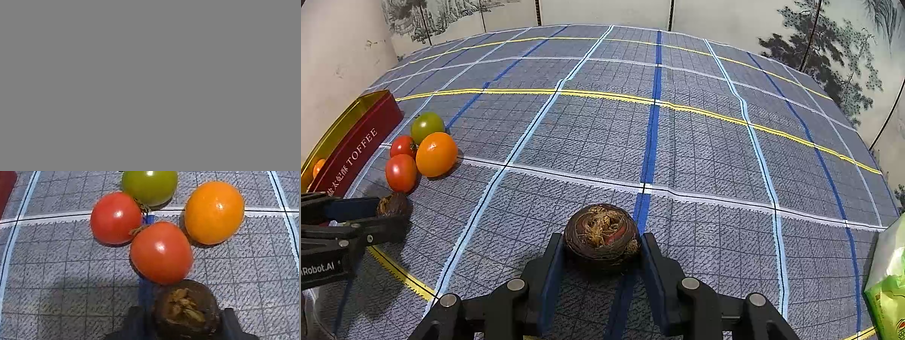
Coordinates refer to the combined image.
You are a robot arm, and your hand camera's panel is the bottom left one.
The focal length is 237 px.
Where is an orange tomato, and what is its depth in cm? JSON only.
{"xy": [214, 212], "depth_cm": 12.9}
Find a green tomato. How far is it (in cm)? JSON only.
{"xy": [149, 178], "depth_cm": 13.5}
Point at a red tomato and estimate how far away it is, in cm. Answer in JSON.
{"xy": [161, 251], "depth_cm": 11.6}
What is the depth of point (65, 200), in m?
0.16
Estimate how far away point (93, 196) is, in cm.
16.3
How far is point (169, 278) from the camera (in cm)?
12.3
